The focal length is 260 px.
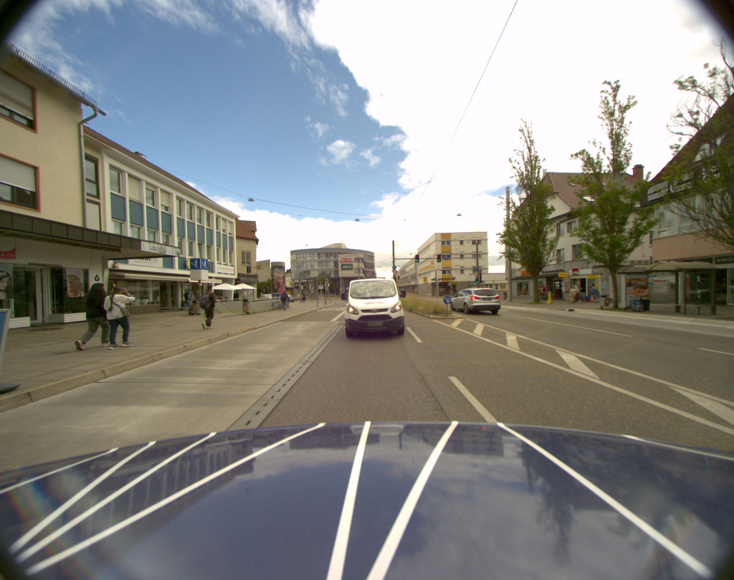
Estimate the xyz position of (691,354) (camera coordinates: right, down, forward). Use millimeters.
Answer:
(7462, 1412, 5957)

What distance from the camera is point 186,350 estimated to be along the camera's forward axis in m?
6.75

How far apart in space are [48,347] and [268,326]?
6.30 metres

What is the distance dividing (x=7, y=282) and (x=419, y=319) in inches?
629

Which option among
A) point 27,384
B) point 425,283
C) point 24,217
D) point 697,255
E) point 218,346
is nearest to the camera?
point 27,384

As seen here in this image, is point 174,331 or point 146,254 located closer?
point 174,331

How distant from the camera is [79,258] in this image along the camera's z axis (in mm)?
10866

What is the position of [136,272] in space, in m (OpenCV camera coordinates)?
(-15.33, -1.35, 17.00)

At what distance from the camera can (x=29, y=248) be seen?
9.30 metres

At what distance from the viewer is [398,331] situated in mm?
9157

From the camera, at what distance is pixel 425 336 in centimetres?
888

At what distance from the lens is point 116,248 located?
10.6 m

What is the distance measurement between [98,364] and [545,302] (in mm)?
32651

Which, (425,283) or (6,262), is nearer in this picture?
(6,262)

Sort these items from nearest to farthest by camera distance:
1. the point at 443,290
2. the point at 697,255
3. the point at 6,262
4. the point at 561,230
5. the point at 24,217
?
the point at 6,262, the point at 24,217, the point at 697,255, the point at 561,230, the point at 443,290

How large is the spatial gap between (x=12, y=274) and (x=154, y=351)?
24.4ft

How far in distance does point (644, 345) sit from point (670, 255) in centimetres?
1734

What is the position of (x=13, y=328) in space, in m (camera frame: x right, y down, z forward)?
(-12.16, 1.23, 8.83)

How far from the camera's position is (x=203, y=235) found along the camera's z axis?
23.5 metres

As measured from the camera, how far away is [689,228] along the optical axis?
60.2 ft

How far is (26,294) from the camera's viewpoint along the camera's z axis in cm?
1143

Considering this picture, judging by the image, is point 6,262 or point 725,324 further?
point 725,324

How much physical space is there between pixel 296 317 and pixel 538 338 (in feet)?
41.9
